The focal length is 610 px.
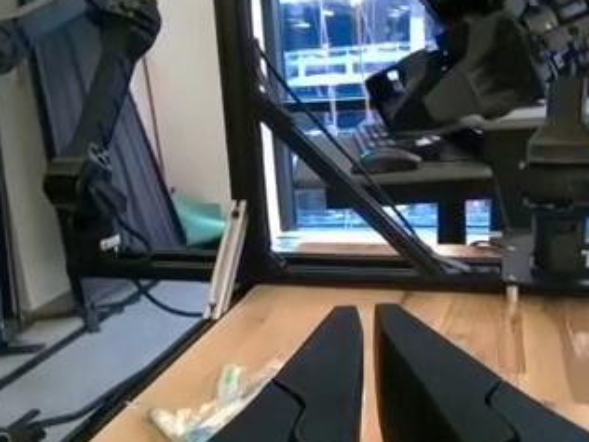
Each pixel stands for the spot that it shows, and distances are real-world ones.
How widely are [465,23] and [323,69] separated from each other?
131.10 inches

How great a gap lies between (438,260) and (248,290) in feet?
0.769

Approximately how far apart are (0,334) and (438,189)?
229.6cm

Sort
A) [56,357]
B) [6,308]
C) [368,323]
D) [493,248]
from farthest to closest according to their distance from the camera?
[6,308], [56,357], [493,248], [368,323]

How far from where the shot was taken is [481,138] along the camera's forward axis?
42.64 inches

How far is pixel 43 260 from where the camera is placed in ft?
9.744

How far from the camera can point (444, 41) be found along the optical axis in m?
0.405

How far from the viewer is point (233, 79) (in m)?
0.704

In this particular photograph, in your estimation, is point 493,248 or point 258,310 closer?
point 258,310

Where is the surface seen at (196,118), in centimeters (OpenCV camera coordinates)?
(-56.2, -59.4, 353.4)

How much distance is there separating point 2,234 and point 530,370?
2673 mm

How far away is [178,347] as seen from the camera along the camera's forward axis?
1.973ft

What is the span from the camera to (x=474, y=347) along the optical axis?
1.804ft

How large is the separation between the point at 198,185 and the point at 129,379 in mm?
3097

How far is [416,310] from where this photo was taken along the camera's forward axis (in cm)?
64.1

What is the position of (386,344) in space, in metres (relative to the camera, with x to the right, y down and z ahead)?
(0.014, 0.018, 0.088)

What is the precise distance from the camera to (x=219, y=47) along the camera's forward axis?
2.296 feet

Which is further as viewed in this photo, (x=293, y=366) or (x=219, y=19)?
(x=219, y=19)

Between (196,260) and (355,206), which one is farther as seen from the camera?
(196,260)

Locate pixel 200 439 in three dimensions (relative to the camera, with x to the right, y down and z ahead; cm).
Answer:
(-6.2, 14.6, 40.7)

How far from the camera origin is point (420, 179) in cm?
104.7

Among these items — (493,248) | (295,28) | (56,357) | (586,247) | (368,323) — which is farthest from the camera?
(295,28)
